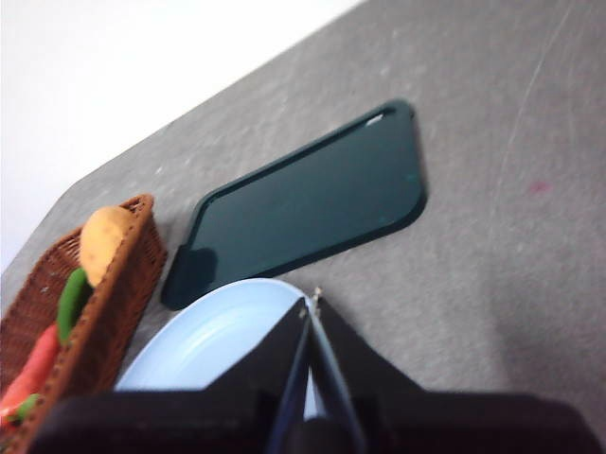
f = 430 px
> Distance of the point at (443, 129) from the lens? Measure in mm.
The depth is 345mm.
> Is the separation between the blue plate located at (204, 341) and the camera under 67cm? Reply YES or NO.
YES
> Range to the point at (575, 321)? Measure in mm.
Approximately 199mm.
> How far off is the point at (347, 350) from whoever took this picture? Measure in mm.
It's 95mm away.
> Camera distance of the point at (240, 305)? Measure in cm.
Close to 32.6cm.
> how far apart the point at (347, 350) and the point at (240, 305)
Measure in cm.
It comes to 24.2cm.
